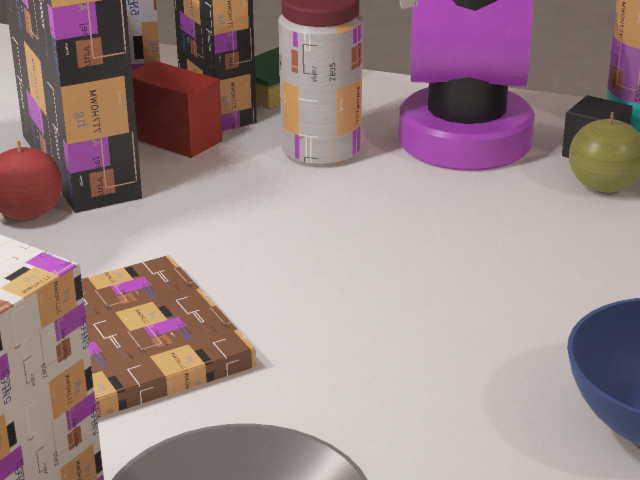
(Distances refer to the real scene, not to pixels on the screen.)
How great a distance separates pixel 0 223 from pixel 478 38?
0.425m

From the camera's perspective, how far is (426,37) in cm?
110.9

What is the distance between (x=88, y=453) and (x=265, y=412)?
14.3cm

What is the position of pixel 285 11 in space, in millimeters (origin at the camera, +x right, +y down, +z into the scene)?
(-29, -192, 1105)

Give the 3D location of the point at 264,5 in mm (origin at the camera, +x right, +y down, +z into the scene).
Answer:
(-173, -731, 4097)

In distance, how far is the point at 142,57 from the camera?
1265 millimetres

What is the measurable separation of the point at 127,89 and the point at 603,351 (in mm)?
438

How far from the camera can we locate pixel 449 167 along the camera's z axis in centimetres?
115.1

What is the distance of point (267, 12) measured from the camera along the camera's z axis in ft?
13.259

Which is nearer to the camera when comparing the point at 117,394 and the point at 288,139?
the point at 117,394

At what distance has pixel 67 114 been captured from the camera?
41.12 inches

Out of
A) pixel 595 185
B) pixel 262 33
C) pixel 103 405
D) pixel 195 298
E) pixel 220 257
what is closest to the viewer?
pixel 103 405

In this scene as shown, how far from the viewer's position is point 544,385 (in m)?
0.875

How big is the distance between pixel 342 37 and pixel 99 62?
20.5cm

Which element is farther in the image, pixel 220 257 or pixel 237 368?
pixel 220 257

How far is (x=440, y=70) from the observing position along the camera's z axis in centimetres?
112.5

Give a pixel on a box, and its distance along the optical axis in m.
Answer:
[177, 108], 1.160 m

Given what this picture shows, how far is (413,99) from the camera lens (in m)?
1.201
